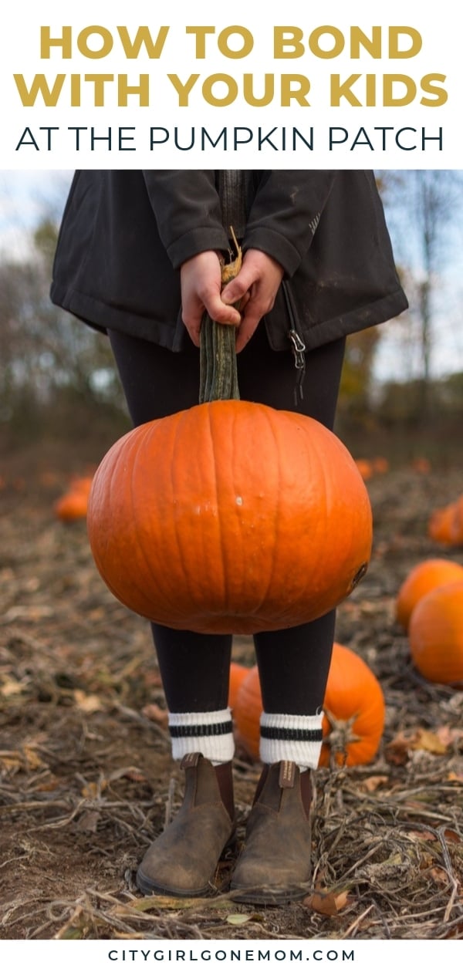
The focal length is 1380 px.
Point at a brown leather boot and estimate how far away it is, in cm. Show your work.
Pixel: (191, 834)
Opposite edges: (167, 893), (222, 763)
Apparent span = sqrt((222 - 167)**2 + (893 - 763)**2) = 141 px
Real span ~ 20.0 cm
Depth = focal length * real span / apparent span = 1380 * 20.0 / 141 = 195.7 cm
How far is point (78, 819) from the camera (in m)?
2.180
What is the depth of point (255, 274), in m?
1.791
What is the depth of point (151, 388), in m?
1.997
